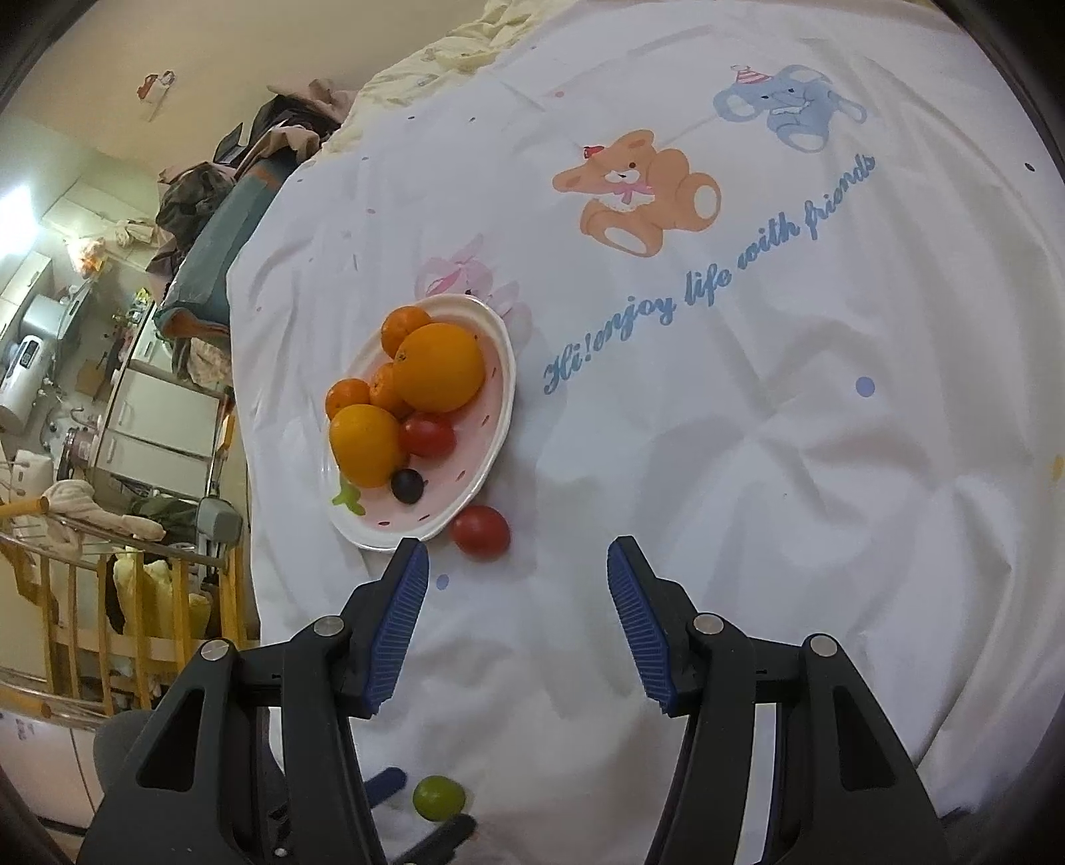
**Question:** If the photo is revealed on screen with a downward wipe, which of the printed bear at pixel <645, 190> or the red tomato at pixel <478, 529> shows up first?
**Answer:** the printed bear

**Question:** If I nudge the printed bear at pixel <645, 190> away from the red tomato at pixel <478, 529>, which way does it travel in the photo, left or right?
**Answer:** right

